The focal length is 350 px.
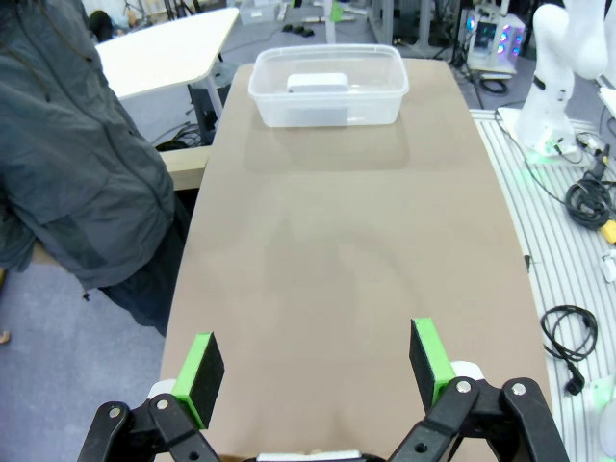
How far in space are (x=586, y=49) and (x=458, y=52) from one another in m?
2.199

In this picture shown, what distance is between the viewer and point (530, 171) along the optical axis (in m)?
0.784

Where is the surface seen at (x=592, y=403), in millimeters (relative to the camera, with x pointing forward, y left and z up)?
(478, -568, -338)

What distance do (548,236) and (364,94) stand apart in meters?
0.538

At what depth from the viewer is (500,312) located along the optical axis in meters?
0.488

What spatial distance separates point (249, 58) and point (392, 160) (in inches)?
97.87

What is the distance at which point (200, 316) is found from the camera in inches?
20.68

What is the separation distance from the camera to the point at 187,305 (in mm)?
536

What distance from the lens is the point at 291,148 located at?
70.7 centimetres

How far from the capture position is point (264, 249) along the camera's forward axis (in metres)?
0.582

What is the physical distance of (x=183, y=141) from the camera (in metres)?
2.101

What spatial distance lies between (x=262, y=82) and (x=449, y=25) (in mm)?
2494

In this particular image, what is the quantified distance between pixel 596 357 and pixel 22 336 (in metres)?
2.480

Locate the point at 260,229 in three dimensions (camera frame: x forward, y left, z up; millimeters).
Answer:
(605, 87, 12)

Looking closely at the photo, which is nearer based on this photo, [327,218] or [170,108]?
[327,218]

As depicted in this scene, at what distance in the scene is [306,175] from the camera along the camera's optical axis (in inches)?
26.11

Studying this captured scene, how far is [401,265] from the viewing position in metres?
0.548

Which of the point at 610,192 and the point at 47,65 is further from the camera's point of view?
the point at 610,192

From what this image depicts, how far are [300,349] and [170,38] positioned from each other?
3.993ft

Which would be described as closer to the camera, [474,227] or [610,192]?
[474,227]

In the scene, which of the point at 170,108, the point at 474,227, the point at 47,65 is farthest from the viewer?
the point at 170,108

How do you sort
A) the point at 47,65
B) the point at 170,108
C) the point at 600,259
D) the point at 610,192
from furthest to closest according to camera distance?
the point at 170,108 → the point at 610,192 → the point at 600,259 → the point at 47,65

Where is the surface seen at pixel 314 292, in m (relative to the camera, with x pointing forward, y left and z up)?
(0.535, -0.006, -0.086)
